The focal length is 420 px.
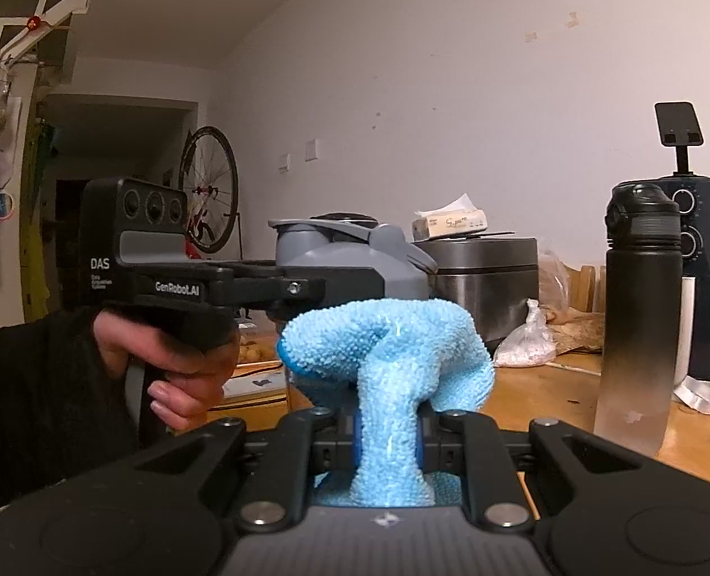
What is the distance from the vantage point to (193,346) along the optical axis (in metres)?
0.241

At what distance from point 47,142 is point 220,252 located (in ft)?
4.373

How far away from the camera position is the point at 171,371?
0.237 metres

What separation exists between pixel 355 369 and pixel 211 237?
7.889ft

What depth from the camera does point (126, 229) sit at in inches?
8.60

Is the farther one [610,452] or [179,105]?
[179,105]

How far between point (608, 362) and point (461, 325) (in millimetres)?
274

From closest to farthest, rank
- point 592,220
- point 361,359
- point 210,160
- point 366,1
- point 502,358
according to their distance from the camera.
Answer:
point 361,359, point 502,358, point 592,220, point 366,1, point 210,160

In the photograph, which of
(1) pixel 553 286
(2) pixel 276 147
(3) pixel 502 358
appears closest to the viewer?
(3) pixel 502 358

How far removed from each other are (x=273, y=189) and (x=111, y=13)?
1.548 m

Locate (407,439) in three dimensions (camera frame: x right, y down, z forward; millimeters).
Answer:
(12, 37, 97)

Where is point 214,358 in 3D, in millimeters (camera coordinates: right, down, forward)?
(-87, 43, 246)

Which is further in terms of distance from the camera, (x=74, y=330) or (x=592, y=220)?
(x=592, y=220)

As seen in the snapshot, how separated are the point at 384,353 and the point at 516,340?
0.603 metres

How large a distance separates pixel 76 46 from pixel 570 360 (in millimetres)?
2697

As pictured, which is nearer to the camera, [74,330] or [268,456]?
[268,456]

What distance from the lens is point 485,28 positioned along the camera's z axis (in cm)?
106.3

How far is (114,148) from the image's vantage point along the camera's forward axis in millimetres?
3184

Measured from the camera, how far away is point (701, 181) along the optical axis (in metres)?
0.388

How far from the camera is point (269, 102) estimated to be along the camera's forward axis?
2036 mm

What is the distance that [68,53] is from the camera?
1681 mm

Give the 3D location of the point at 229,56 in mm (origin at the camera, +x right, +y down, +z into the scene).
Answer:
(-888, -1585, 2457)

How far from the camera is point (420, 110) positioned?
4.245 ft
